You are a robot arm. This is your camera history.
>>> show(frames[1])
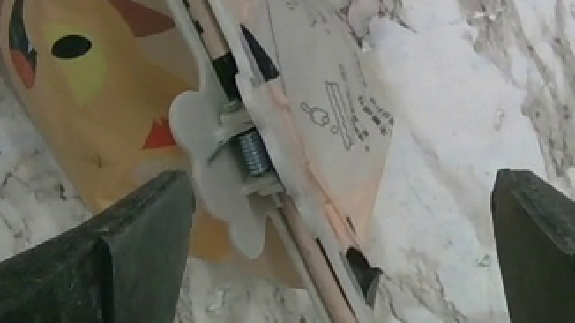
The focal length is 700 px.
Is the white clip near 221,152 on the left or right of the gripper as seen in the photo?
Left

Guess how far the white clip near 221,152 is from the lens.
Roughly 6.6 inches

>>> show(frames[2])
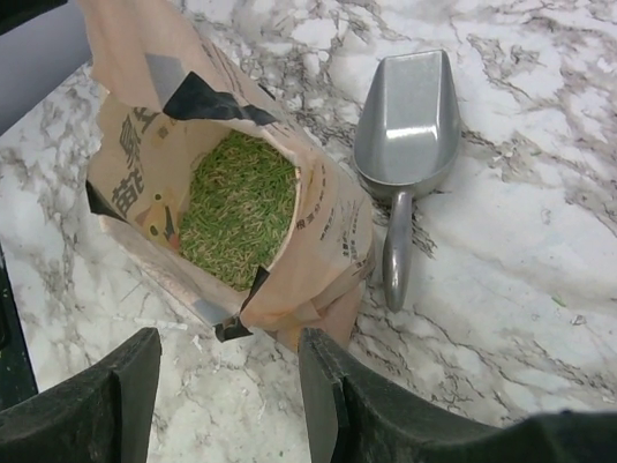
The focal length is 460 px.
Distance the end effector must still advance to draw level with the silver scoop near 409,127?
Roughly 10.6 inches

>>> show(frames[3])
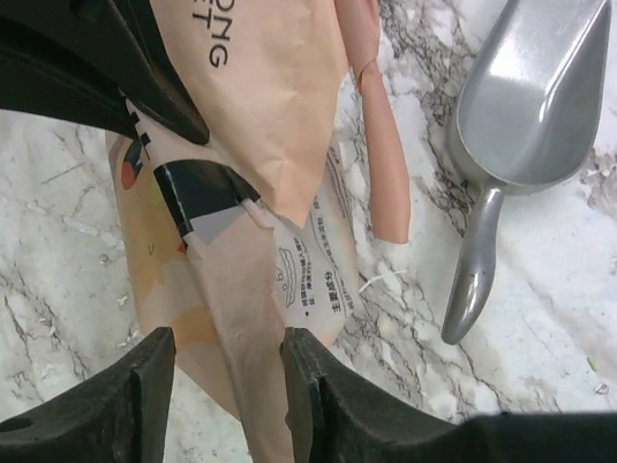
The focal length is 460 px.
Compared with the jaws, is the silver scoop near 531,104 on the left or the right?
Right

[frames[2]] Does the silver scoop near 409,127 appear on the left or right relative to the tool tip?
Right

